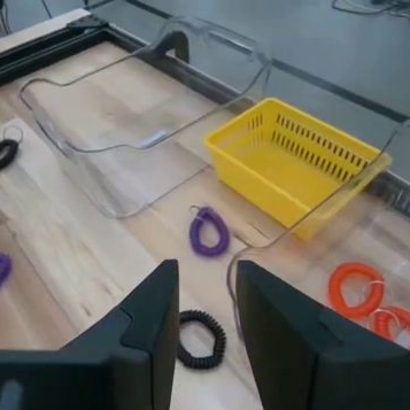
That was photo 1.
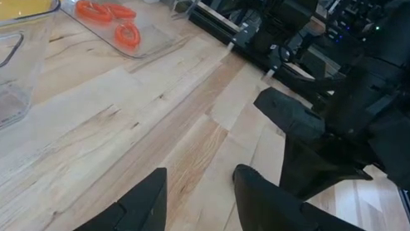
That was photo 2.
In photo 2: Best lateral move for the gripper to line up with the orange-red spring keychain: left.
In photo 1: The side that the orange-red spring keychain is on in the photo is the right.
